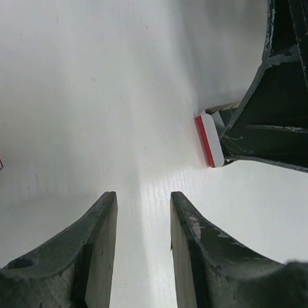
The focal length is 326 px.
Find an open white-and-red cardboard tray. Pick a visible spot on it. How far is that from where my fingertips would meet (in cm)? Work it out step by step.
Where the fingertips would meet: at (143, 199), depth ≈ 14.9 cm
Open white-and-red cardboard tray: at (207, 139), depth ≈ 22.7 cm
Ahead = object depth − fingertip depth = 22.7 − 14.9 = 7.8 cm
Right of the fingertips ≈ 4.4 cm
Down from the fingertips ≈ -3.2 cm
Distance = √(ahead² + right² + down²) = √(7.8² + 4.4² + (-3.2)²) = 9.5 cm
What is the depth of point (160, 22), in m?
0.228
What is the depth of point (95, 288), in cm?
8.3
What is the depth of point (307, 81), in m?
0.145
